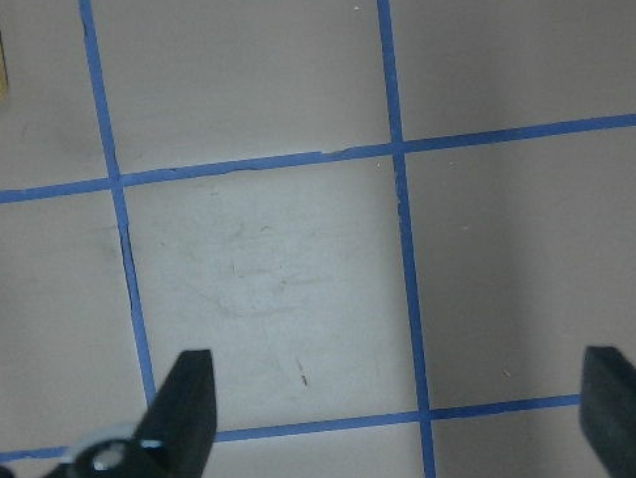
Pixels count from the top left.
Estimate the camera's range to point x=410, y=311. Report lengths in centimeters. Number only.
52.2
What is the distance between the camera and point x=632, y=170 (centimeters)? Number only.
50.0
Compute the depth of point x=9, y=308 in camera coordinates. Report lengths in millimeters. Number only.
542
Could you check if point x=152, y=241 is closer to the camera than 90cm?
Yes
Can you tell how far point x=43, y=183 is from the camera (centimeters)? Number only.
52.7
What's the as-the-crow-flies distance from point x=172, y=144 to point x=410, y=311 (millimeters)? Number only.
247
